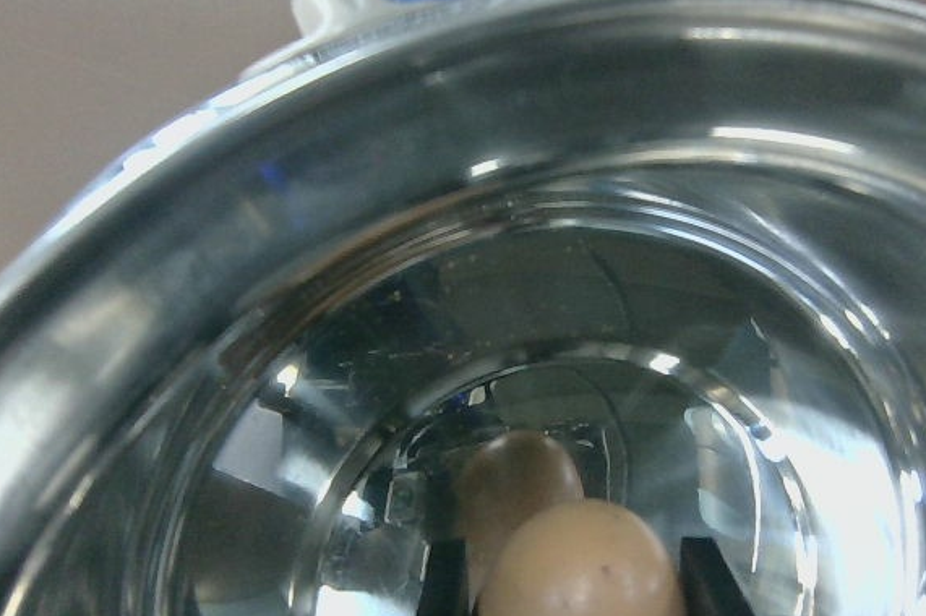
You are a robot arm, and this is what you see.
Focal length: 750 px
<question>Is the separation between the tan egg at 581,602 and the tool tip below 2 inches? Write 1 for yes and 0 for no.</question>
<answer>1</answer>
